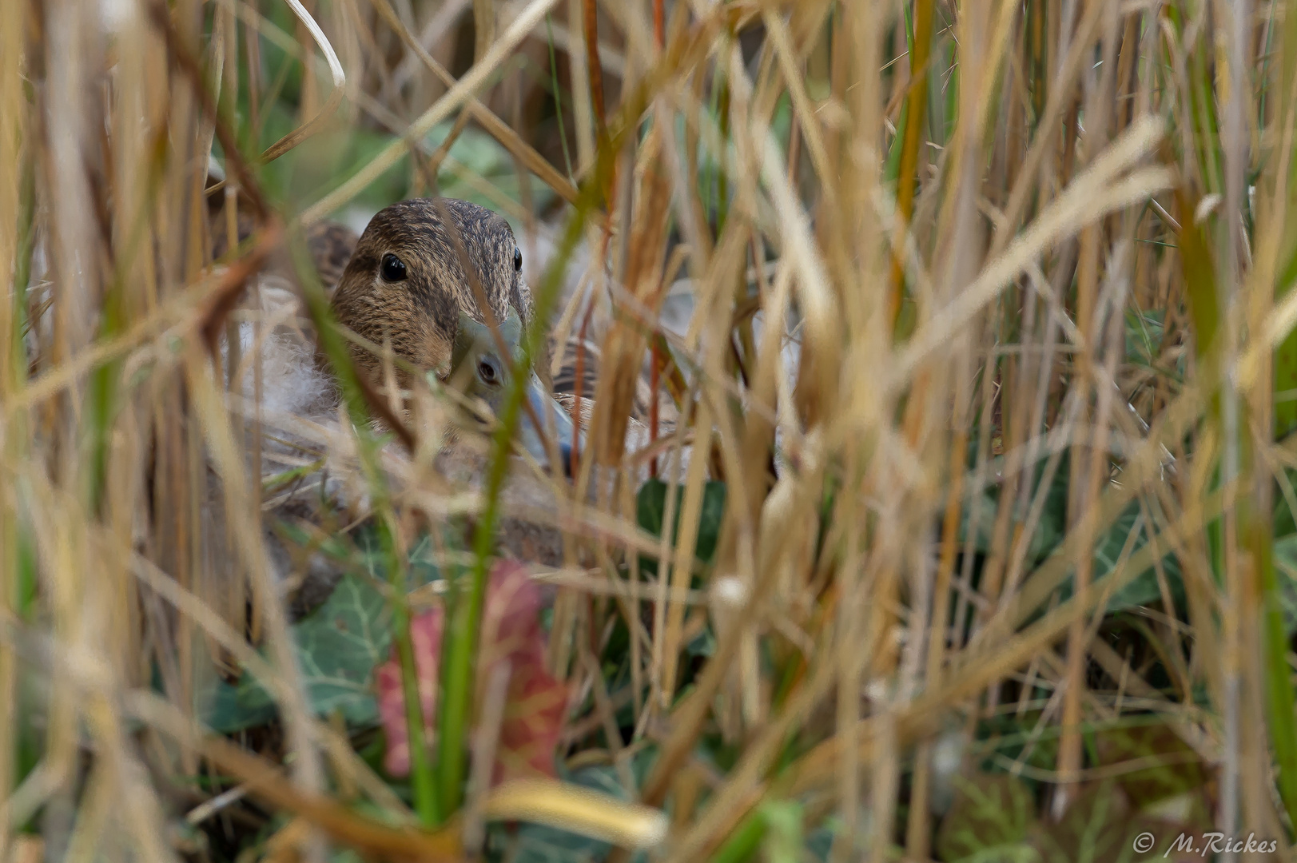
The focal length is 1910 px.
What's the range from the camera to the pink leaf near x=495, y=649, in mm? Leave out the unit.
435

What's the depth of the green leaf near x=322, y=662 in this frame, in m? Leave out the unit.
0.474

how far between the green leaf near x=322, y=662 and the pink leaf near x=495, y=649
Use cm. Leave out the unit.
6.1

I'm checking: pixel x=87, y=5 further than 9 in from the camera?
Yes.

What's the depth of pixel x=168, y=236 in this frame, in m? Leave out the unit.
0.453

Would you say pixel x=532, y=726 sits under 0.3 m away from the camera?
No.

